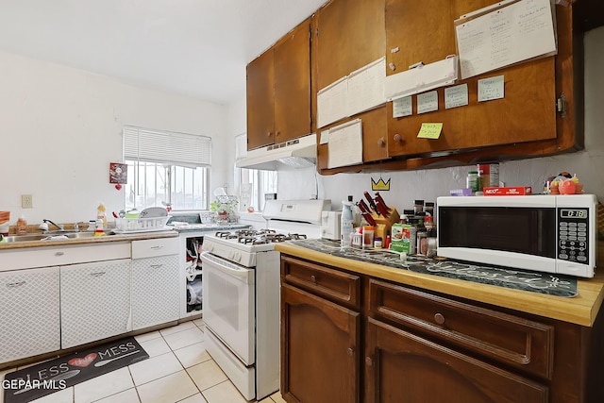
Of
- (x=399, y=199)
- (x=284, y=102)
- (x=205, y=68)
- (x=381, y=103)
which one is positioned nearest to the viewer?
(x=381, y=103)

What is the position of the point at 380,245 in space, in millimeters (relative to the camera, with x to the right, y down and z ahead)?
(405, 228, 1421)

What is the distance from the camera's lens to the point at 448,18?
1.08 metres

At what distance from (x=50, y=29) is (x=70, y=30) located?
0.45 ft

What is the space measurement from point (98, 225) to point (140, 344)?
3.77ft

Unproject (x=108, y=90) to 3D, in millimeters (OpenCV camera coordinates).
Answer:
(-1959, -1125, 2795)

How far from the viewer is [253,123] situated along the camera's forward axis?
2410mm

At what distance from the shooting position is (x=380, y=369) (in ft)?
3.51

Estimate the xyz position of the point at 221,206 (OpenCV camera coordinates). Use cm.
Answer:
(-95, 6, 327)

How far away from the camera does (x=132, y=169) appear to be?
301cm

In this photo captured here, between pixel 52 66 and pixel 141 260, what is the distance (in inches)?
77.3

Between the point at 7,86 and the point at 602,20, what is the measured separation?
3.86 meters

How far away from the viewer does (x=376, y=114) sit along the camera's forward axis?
140 centimetres

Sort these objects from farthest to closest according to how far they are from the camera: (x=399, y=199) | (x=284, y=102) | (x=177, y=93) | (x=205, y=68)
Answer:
(x=177, y=93), (x=205, y=68), (x=284, y=102), (x=399, y=199)

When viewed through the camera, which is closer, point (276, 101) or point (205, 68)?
point (276, 101)

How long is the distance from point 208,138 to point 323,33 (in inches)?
87.9

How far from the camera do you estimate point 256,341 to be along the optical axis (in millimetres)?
1657

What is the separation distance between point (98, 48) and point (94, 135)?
34.2 inches

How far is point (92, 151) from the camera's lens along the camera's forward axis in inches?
108

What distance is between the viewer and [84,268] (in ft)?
7.11

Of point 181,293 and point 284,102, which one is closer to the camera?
point 284,102

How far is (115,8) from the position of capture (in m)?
1.77

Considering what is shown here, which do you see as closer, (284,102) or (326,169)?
(326,169)
